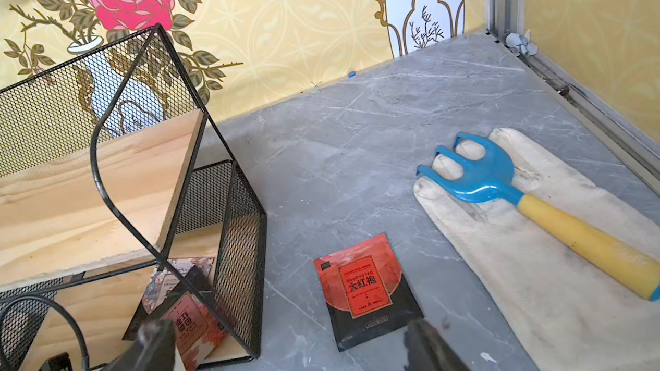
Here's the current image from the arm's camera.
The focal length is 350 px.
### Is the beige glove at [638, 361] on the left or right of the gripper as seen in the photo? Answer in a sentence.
Compared with the jaws, the beige glove at [638, 361] is off to the right.

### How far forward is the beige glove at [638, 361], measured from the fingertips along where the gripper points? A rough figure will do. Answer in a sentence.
The beige glove at [638, 361] lies ahead of the gripper tips, along the gripper axis, by 9 cm.

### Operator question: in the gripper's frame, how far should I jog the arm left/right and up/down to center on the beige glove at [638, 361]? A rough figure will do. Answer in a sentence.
To center the beige glove at [638, 361] on the tool axis, the gripper moves 24 cm right and 14 cm down.

